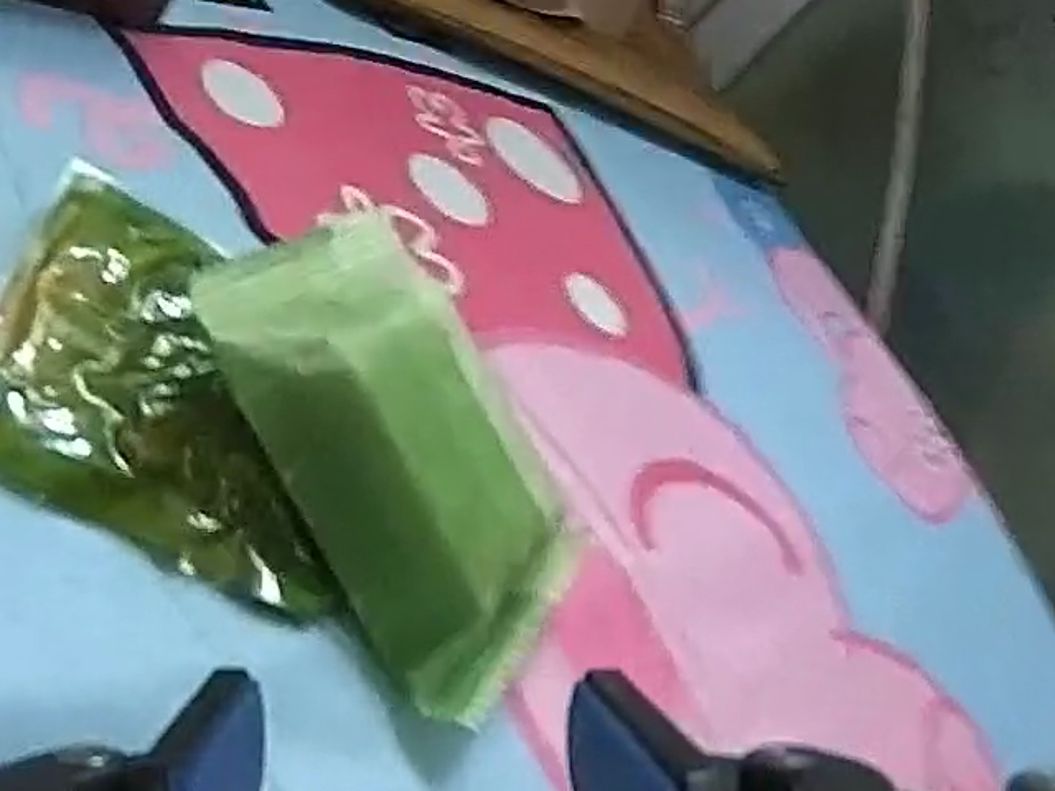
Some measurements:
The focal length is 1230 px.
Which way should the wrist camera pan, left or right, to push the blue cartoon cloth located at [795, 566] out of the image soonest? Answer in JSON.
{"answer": "left"}
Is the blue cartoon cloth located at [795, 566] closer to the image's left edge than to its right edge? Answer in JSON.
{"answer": "no"}
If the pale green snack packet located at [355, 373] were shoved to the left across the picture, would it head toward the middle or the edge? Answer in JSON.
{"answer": "the edge"}
